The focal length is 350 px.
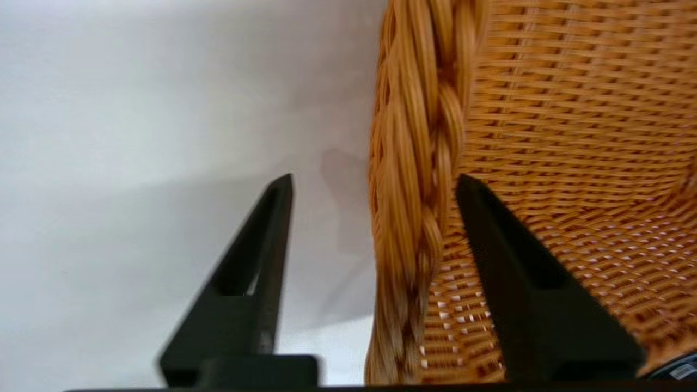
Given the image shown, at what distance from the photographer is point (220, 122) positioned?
133mm

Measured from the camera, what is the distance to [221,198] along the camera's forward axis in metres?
0.147

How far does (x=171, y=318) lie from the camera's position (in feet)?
0.546

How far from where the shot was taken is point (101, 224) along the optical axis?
136 mm

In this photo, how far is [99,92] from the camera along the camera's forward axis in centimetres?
11.6

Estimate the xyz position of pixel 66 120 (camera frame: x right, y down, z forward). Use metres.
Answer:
(-0.097, -0.027, 0.117)

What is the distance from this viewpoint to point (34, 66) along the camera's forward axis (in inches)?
4.26

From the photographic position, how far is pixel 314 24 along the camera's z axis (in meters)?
0.128

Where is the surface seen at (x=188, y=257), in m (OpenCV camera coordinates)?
(-0.073, 0.025, 0.154)

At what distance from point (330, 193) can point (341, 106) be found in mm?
39

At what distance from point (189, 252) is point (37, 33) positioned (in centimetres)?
9.0

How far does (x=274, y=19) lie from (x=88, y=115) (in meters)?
0.071

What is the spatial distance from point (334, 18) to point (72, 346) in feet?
0.588

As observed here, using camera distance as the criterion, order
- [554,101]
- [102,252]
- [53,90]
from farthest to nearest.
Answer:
1. [554,101]
2. [102,252]
3. [53,90]

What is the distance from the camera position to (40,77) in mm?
110

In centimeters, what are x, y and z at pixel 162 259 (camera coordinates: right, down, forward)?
(-8.2, 2.5, 15.0)

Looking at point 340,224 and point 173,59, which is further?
point 340,224

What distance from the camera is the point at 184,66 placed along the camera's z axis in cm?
12.1

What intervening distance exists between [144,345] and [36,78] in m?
0.122

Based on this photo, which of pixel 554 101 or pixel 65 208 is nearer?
pixel 65 208

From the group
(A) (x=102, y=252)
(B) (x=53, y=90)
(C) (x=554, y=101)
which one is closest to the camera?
(B) (x=53, y=90)

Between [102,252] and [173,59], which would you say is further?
[102,252]
